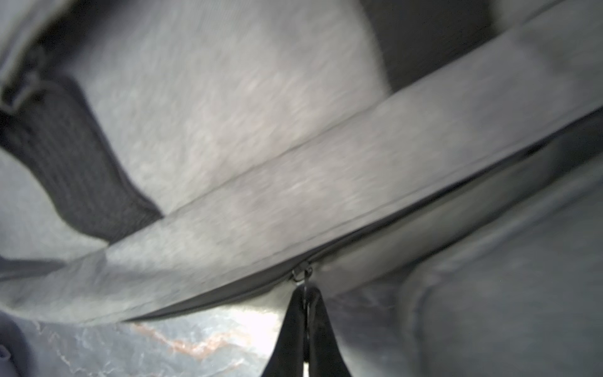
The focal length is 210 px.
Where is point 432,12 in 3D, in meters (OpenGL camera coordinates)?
(0.052, 0.063, -0.082)

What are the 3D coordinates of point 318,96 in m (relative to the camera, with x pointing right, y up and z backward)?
(0.007, 0.034, -0.086)

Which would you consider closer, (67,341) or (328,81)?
(328,81)

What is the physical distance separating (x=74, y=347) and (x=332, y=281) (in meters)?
0.17

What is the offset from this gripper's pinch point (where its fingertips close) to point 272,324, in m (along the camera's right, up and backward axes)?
(-0.015, -0.015, -0.014)

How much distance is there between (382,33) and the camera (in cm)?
8.4

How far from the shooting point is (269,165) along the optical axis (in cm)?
8.9

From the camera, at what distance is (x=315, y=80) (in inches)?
3.35

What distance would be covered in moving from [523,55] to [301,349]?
12.7 cm

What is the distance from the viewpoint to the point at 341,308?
0.10 meters

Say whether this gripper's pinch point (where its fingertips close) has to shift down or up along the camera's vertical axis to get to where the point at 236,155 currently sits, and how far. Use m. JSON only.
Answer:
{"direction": "up", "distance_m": 0.063}

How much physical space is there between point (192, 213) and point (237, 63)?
2.54 inches

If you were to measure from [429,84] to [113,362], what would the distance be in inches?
8.48

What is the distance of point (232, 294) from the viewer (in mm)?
111

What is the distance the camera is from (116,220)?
106 mm

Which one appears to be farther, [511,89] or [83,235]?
[83,235]

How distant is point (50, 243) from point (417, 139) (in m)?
0.18

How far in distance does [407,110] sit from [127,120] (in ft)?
0.38

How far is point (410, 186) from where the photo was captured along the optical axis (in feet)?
0.29

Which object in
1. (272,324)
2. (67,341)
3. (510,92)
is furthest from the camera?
(67,341)

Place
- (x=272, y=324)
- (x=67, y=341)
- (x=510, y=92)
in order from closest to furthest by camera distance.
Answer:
1. (x=510, y=92)
2. (x=272, y=324)
3. (x=67, y=341)

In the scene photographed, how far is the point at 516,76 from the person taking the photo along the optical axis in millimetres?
80

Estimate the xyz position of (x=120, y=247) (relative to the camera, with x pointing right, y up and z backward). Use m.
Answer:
(-0.094, -0.030, -0.110)

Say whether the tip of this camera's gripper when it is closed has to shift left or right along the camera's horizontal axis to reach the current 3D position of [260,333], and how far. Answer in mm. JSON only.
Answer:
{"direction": "left", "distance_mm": 21}

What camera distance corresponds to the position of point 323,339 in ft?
0.23

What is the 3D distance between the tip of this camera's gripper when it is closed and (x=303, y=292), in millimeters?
6

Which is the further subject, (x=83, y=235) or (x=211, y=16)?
(x=83, y=235)
